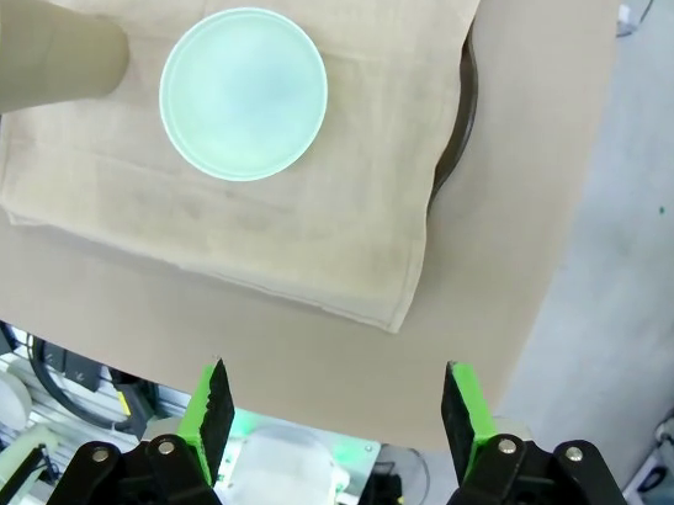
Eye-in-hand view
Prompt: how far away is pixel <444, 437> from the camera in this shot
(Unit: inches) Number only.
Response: 16.2

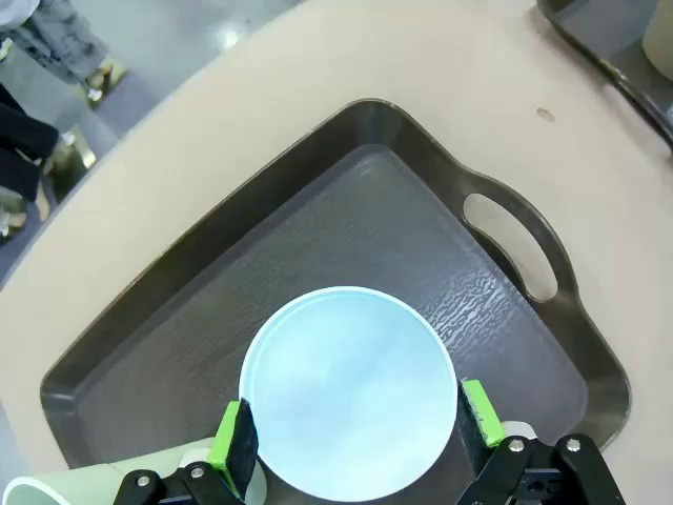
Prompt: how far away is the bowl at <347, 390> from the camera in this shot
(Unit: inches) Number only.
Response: 7.3

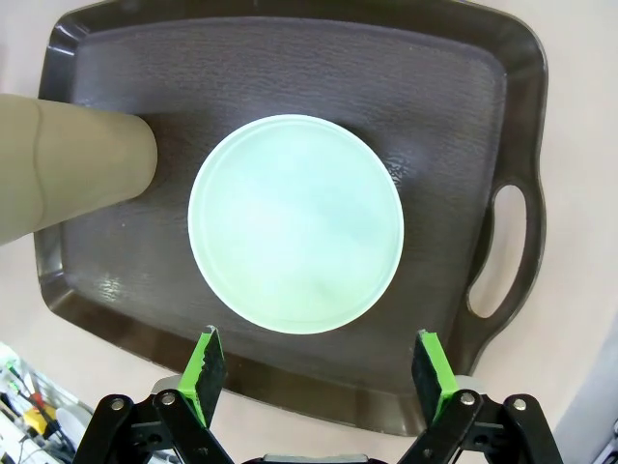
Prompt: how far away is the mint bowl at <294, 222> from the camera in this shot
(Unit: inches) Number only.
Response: 8.5

